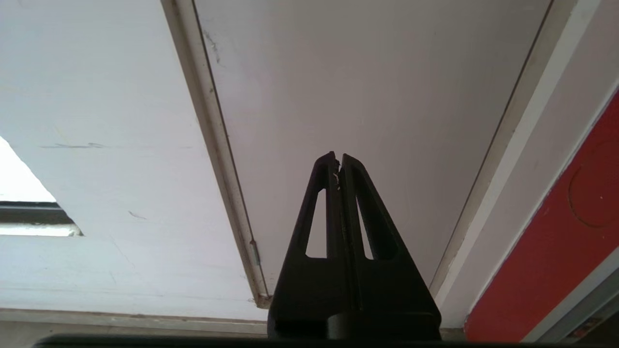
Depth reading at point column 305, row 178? approximately 68.0 centimetres
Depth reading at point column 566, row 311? approximately 57.4 centimetres
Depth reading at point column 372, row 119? approximately 57.8 centimetres
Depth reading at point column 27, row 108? approximately 57.6 centimetres
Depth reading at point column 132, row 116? approximately 57.0 centimetres
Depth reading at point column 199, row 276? approximately 94.1 centimetres
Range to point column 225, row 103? approximately 57.2 centimetres
